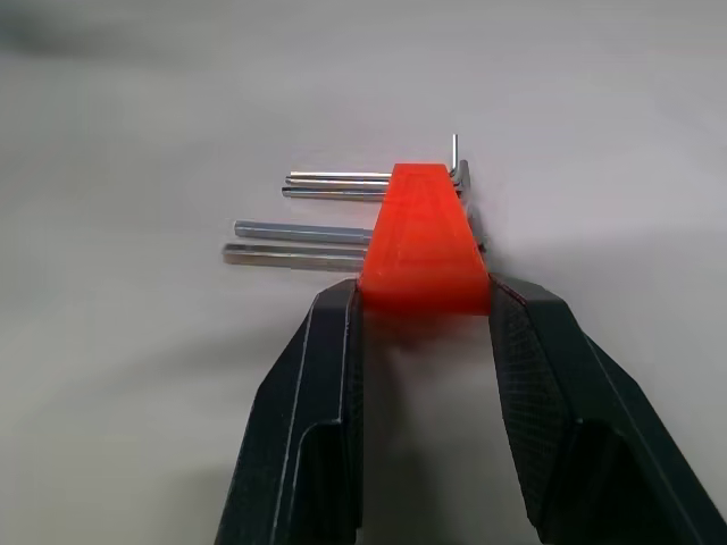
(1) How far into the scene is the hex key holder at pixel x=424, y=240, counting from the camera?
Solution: 0.105 m
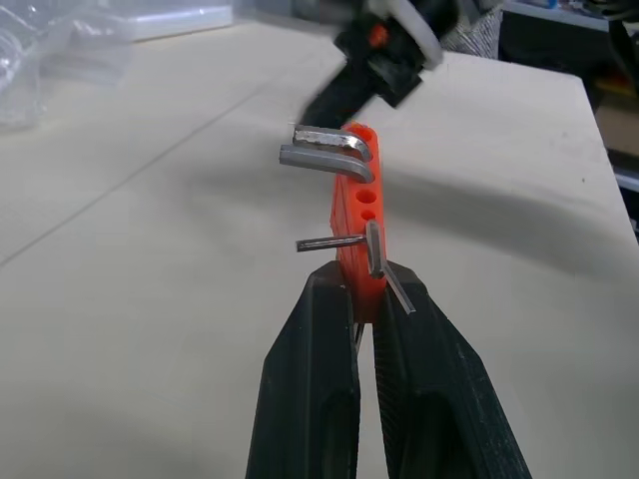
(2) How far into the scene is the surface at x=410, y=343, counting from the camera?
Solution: 0.066 m
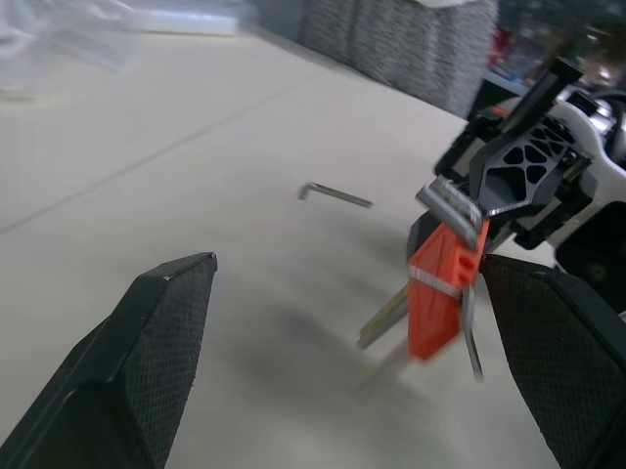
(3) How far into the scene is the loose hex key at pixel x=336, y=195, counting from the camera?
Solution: 0.351 m
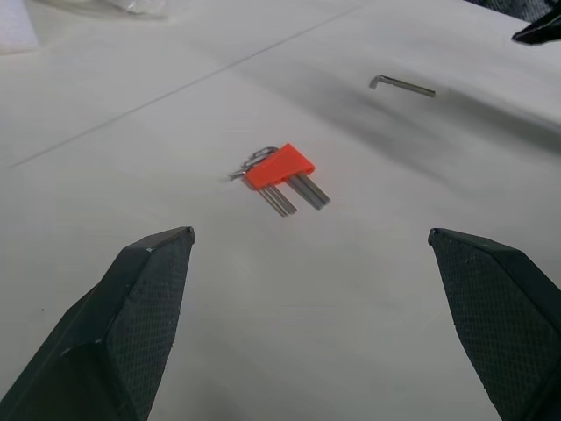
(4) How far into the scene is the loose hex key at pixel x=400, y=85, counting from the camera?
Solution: 0.361 m
